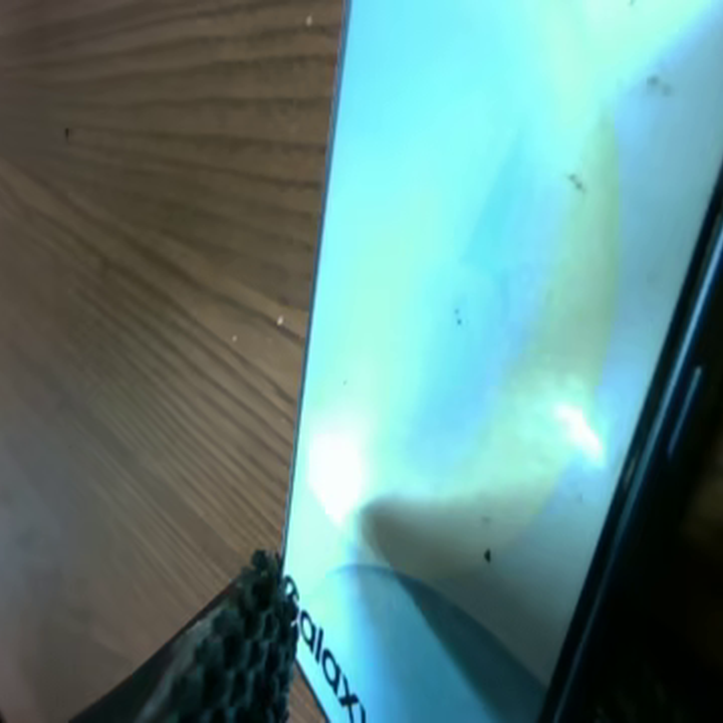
(1) Operator question: how far should I jog the arm left/right and up/down to center on the phone @ (563, 129)?
Solution: Right by 1.4 centimeters; up by 6.4 centimeters.
(2) How far forward until the jaws are level with the phone @ (563, 129)?
Solution: Approx. 1.0 centimeters.
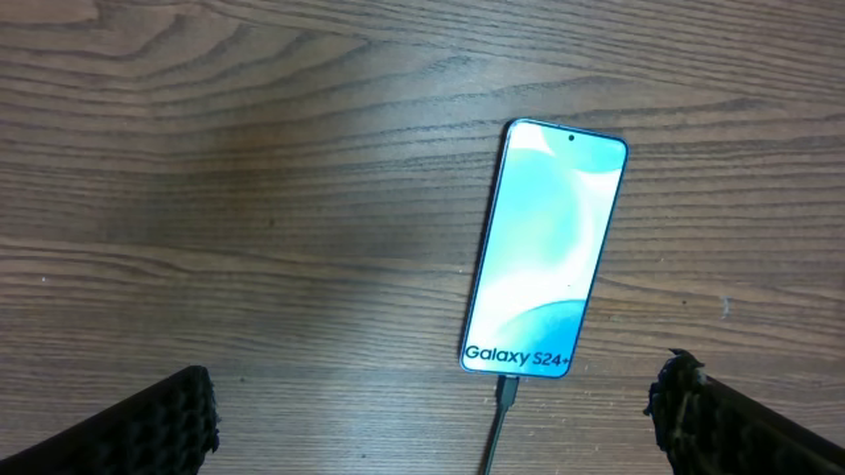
(3) Operator question: how far should I jog the arm left/right and up/down to center on the phone @ (561, 164)?
Solution: Right by 8.0 centimeters; up by 0.2 centimeters.
(4) How far forward until the jaws are level with the phone @ (561, 164)?
Solution: Approx. 17.0 centimeters.
